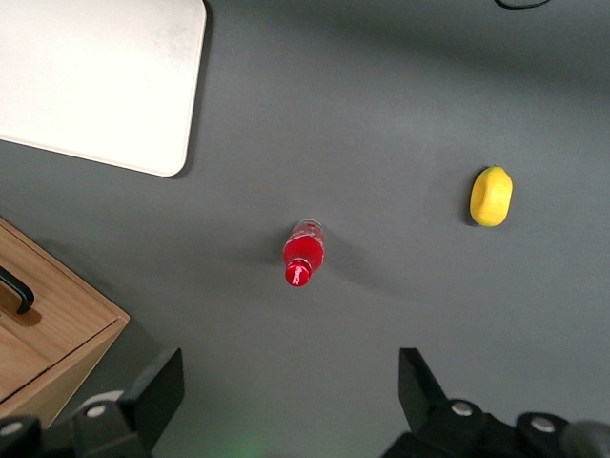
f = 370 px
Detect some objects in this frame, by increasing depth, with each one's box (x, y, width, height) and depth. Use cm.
- red bottle: [283, 219, 41, 68], 43.5 cm
- wooden drawer box: [0, 219, 129, 208], 47.1 cm
- yellow mango: [470, 165, 43, 62], 50.1 cm
- white tray: [0, 0, 206, 177], 55.0 cm

